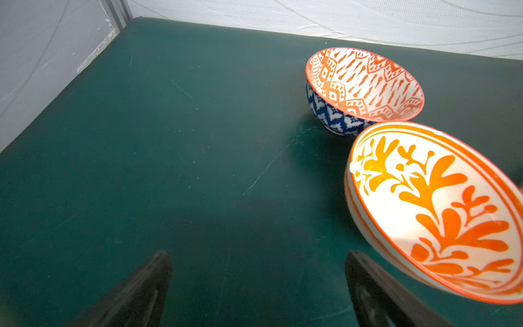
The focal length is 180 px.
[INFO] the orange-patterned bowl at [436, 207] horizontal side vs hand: right
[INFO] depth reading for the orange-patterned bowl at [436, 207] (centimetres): 15.2
